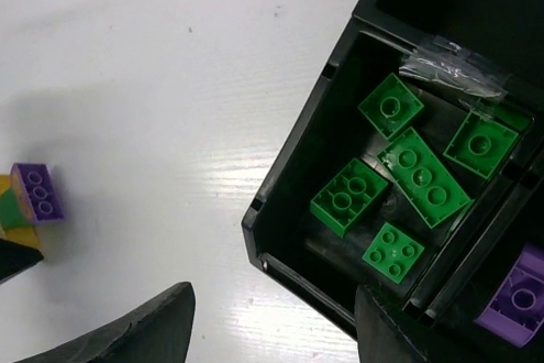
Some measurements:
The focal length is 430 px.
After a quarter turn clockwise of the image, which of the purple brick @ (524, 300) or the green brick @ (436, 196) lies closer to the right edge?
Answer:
the green brick
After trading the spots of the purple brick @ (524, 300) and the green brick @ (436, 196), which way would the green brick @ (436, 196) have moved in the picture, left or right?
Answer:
right
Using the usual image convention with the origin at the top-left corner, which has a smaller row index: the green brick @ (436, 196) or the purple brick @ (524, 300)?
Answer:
the green brick
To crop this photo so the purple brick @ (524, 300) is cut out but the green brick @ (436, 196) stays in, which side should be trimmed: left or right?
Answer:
right
